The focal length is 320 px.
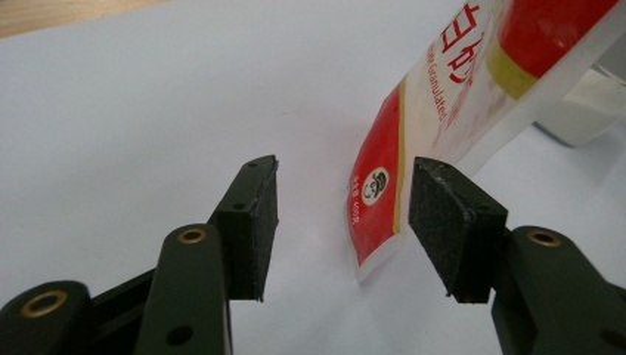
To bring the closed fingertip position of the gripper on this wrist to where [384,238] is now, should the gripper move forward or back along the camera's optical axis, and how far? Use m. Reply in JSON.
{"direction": "forward", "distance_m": 0.038}

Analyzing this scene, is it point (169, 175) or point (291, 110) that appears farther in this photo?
point (291, 110)

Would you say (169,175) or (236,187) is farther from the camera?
(169,175)

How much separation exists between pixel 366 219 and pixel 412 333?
68mm

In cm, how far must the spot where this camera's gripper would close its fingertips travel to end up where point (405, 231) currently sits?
4.9

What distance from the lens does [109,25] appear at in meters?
0.255

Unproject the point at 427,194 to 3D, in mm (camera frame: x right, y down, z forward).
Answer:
(34, 5, 94)

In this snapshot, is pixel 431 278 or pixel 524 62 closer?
pixel 524 62

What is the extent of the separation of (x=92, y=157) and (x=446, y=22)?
37.2 cm

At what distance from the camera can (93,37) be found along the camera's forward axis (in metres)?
0.244

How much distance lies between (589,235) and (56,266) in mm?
346

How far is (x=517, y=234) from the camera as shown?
7.1cm

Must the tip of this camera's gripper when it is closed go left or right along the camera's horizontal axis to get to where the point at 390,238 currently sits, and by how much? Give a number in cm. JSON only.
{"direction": "right", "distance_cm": 2.5}

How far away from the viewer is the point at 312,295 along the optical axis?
0.175 meters

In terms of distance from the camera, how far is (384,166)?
0.569ft

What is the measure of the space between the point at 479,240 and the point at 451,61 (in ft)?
0.349

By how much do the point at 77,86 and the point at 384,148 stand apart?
21.0 cm

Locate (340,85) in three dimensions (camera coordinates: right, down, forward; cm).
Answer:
(2.3, -7.8, 27.2)

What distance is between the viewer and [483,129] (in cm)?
9.3

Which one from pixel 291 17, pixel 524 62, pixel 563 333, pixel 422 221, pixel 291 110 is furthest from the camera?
pixel 291 17

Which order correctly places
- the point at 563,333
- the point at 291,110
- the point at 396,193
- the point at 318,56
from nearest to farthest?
1. the point at 563,333
2. the point at 396,193
3. the point at 291,110
4. the point at 318,56

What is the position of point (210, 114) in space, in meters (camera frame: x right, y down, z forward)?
(-0.073, -0.045, 0.228)

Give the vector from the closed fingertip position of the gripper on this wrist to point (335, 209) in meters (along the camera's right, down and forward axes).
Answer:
(0.005, 0.018, 0.095)

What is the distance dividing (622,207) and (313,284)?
26.9cm

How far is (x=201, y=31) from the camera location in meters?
0.272

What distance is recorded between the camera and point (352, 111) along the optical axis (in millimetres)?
258

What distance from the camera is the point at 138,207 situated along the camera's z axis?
183 mm
